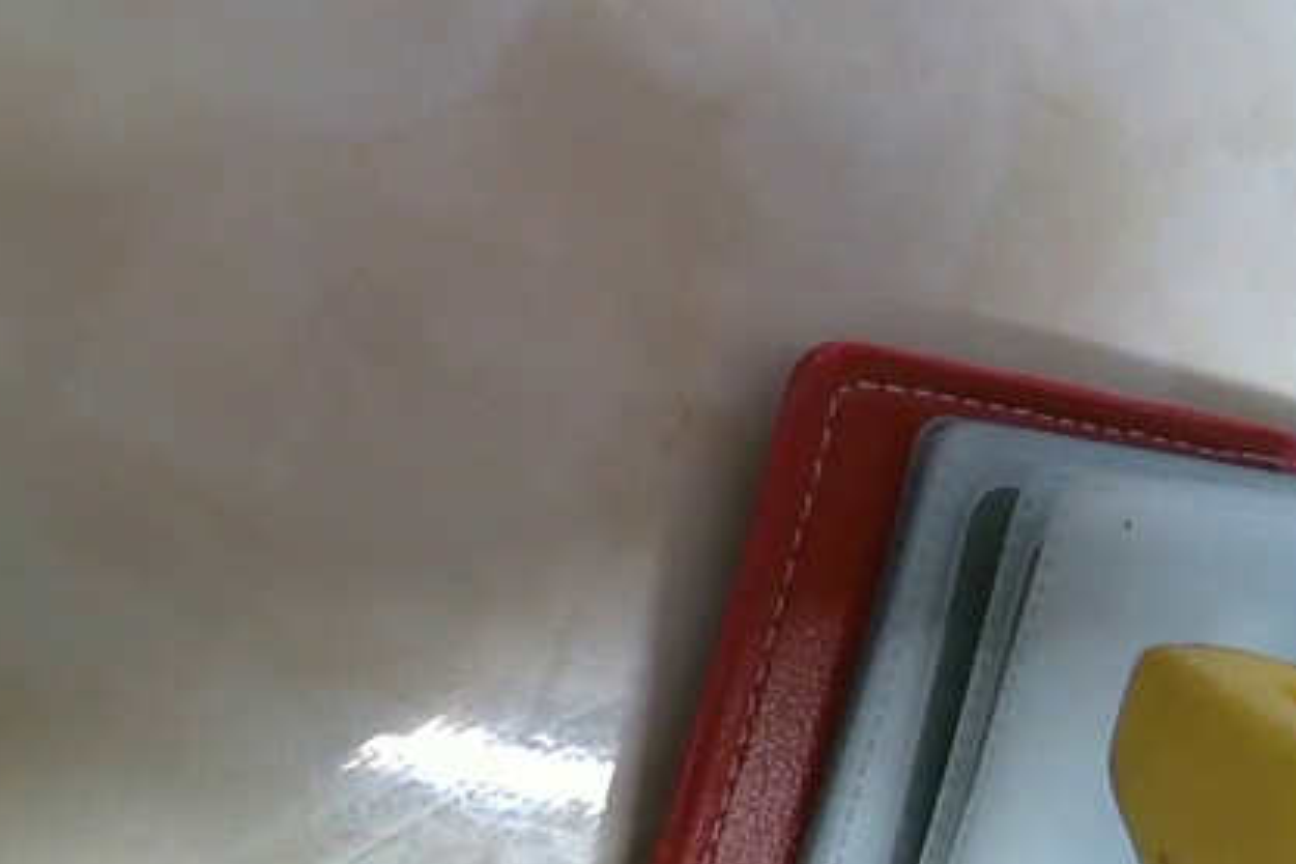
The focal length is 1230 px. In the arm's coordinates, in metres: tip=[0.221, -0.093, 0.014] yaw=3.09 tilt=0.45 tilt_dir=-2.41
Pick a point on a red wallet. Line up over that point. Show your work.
Red wallet: at (856, 399)
Spot straight below the gripper: (473, 643)
Gap right in the picture ≈ 0.031 m
Gap up in the picture ≈ 0.021 m
Picture right, in the arm's axes = (cos(yaw), sin(yaw)) = (cos(3.09), sin(3.09)) = (-0.999, 0.052)
Picture up, in the arm's axes = (-sin(yaw), cos(yaw)) = (-0.052, -0.999)
Move = gap right · picture right + gap up · picture up = 0.031 · (-0.999, 0.052) + 0.021 · (-0.052, -0.999) = (-0.032, -0.019) m
Goal = tip + move = (0.221, -0.093) + (-0.032, -0.019) = (0.189, -0.112) m
Length of the move = √((-0.032)² + (-0.019)²) = 0.037 m
Lined up to begin with (within 0.02 m)? 0.037 ≥ 0.02, so no
